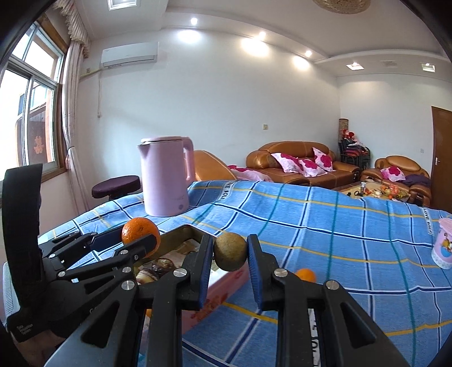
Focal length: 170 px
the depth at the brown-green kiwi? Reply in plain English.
10.7 centimetres.

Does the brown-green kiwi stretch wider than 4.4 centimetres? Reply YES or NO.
NO

